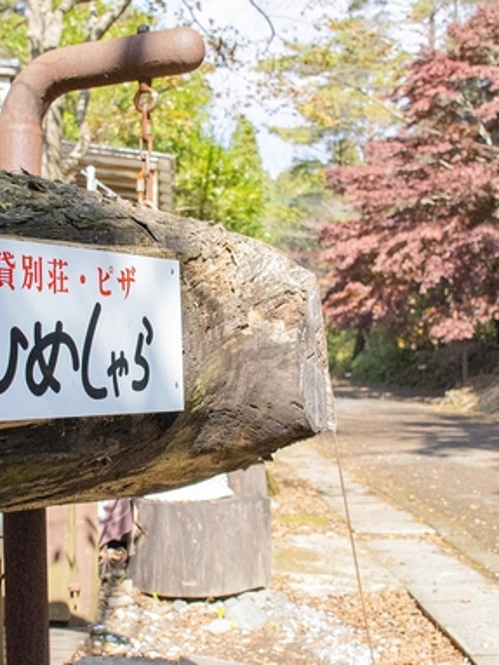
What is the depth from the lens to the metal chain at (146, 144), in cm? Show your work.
Opposite edges: (145, 81), (145, 206)
Real size across the view ≈ 32.5 cm
Size in pixels = 206 - 81 = 125 px
Focal length ≈ 970 px
Depth = focal length × real size / size in pixels = 970 × 32.5 / 125 = 252.2 cm
